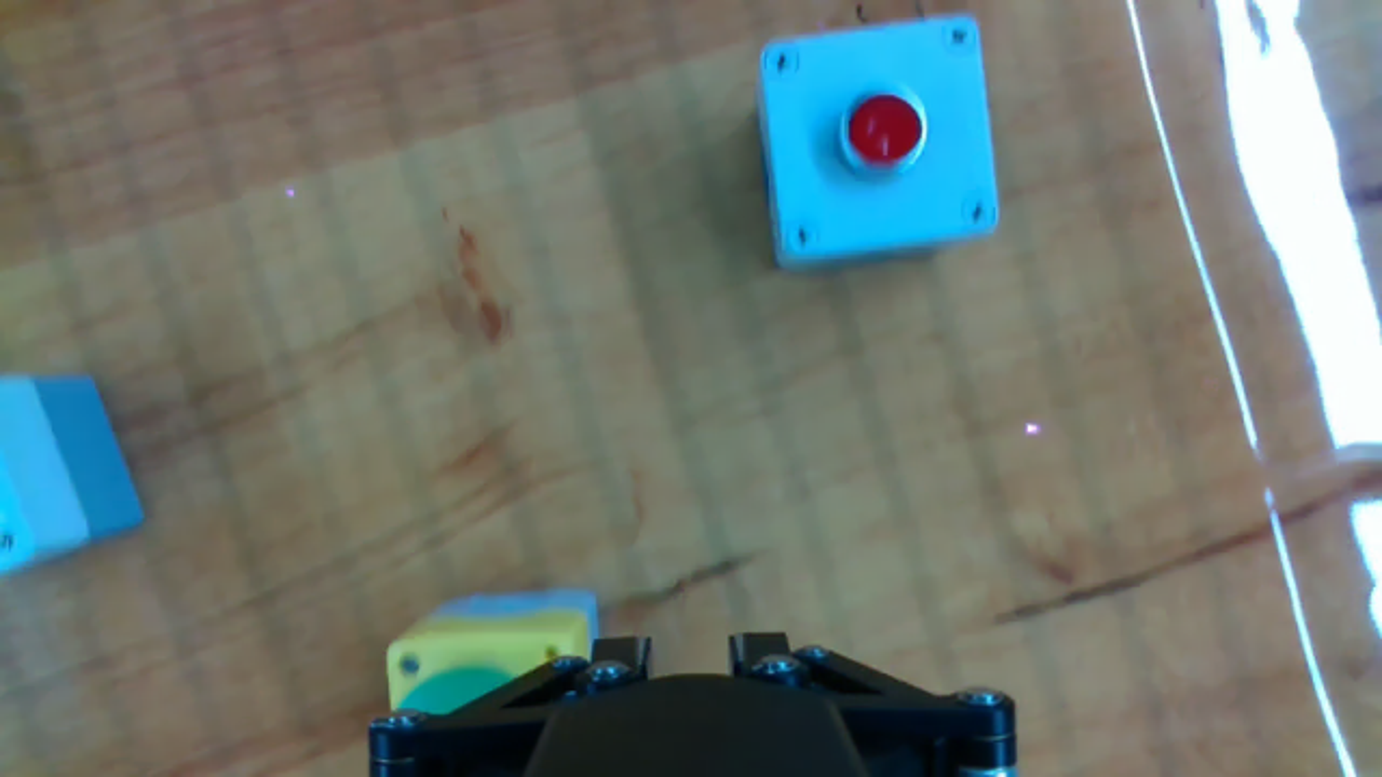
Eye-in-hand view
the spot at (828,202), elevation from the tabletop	8cm
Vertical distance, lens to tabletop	42cm
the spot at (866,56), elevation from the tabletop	8cm
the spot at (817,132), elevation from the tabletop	8cm
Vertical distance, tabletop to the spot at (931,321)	0cm
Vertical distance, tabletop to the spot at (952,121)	9cm
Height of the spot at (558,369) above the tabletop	0cm
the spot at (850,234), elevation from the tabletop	8cm
